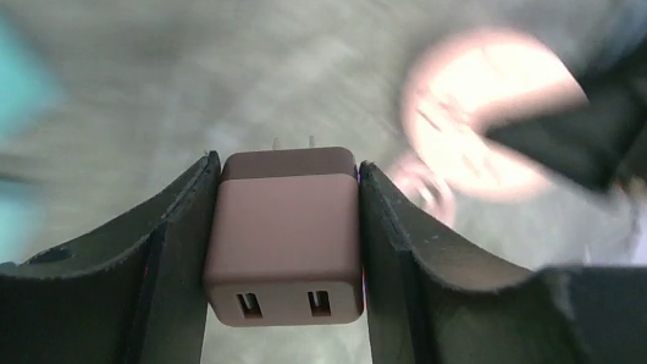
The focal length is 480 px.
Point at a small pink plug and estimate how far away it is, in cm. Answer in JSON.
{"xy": [286, 234], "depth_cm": 11.6}
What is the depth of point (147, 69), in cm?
21.7
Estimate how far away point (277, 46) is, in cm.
25.3
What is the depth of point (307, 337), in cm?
35.7
